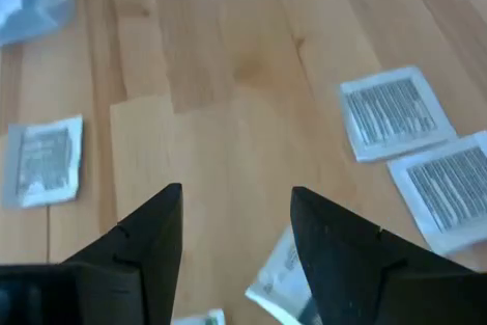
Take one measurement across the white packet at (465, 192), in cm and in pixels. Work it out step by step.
True size: about 5.0 cm
Edge pixels: (449, 144), (481, 239)
Size in the image = sqrt((481 - 449)^2 + (239 - 144)^2) = 100 px
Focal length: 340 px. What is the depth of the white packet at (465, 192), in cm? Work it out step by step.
Distance from the camera = focal length * true size / size in the image = 340 * 5.0 / 100 = 17.0 cm
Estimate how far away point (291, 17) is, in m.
0.233
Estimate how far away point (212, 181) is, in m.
0.196
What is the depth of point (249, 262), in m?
0.176
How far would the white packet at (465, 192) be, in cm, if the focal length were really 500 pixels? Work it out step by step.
Distance from the camera = focal length * true size / size in the image = 500 * 5.0 / 100 = 25.0 cm
